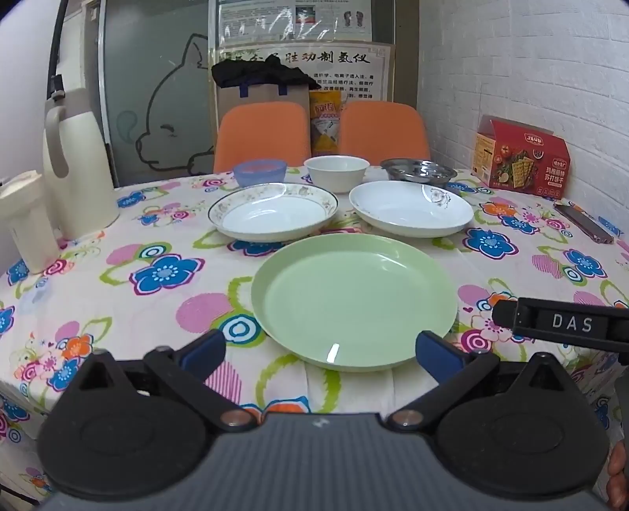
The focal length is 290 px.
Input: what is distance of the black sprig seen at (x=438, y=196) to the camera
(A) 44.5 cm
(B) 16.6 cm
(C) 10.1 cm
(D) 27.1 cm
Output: (A)
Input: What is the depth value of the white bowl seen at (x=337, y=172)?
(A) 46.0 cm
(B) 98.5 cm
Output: (A)
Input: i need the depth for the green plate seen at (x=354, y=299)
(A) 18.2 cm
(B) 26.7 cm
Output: (B)
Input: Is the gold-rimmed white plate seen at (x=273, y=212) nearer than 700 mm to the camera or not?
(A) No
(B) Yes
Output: (B)
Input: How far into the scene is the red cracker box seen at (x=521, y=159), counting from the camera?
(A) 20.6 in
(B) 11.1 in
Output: (A)
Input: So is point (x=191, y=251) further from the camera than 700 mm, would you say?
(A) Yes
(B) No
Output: (B)
